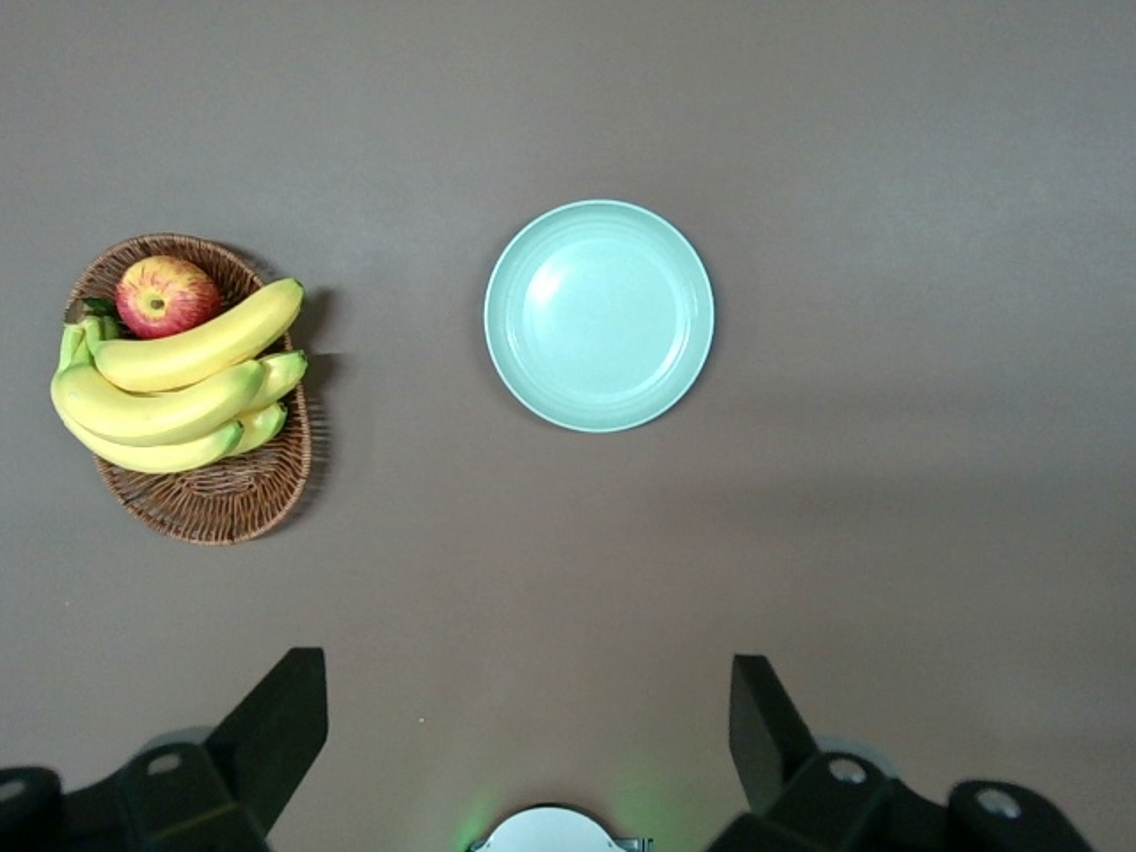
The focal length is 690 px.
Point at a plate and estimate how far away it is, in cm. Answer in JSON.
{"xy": [597, 297], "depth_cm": 61.0}
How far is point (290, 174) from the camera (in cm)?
60.2
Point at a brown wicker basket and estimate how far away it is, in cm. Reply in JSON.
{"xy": [231, 501], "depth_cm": 64.9}
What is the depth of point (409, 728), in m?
0.701
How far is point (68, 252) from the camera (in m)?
0.619
